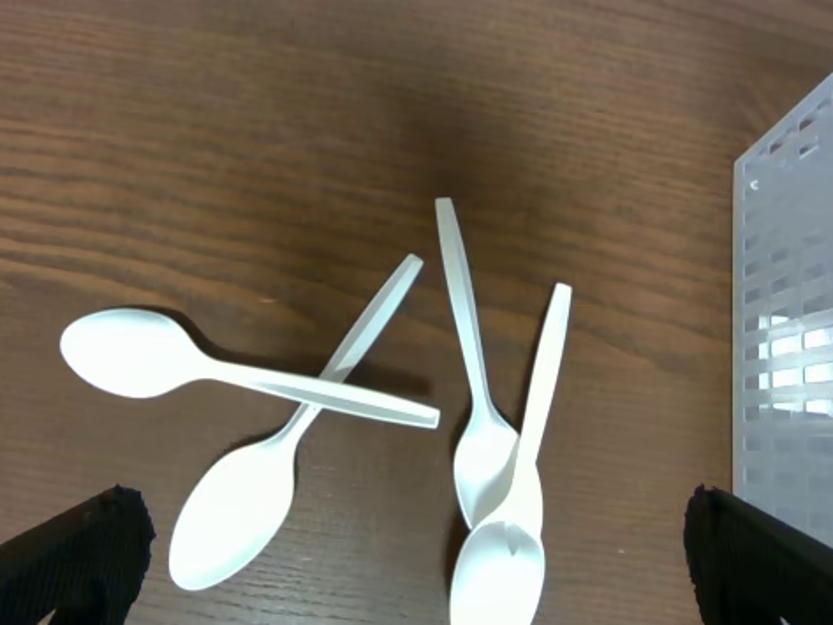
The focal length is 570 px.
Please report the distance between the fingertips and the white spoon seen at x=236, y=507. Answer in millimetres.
Looks like 160 mm.

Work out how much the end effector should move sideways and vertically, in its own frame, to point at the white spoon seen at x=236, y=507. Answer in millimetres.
It's 70 mm to the left and 99 mm down in the gripper's frame.

